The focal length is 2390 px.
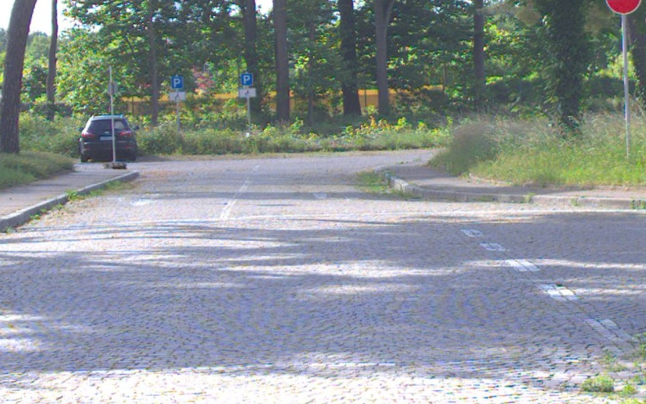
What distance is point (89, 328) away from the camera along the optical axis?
16391 mm

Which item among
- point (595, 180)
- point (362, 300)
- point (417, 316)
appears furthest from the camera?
point (595, 180)

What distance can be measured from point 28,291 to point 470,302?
405cm

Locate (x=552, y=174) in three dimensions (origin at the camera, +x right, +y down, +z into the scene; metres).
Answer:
(3.89, -0.46, 40.69)

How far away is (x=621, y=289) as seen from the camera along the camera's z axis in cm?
1858

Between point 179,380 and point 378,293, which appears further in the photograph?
point 378,293

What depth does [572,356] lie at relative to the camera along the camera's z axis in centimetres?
1398

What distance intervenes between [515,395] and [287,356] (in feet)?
7.45

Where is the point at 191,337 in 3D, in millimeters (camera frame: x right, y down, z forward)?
(-858, 873, 15609)

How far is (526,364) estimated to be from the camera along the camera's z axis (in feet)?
44.9

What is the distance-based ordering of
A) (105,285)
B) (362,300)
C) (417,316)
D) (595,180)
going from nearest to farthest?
(417,316), (362,300), (105,285), (595,180)

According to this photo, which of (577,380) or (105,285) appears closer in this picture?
(577,380)

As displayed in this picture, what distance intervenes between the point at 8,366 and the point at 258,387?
206 cm

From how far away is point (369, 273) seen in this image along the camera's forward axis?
20688 millimetres

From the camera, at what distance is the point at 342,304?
17.8m

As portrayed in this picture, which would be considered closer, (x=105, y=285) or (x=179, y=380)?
(x=179, y=380)

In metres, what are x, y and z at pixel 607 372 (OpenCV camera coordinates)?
(1.58, 0.94, 13.36)

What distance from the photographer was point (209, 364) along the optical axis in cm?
1393

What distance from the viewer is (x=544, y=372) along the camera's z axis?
13316mm

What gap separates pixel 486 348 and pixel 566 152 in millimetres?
26962

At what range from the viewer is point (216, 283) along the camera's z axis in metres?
20.2

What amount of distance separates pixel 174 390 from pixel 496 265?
29.5ft

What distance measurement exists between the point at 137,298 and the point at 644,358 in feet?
19.1
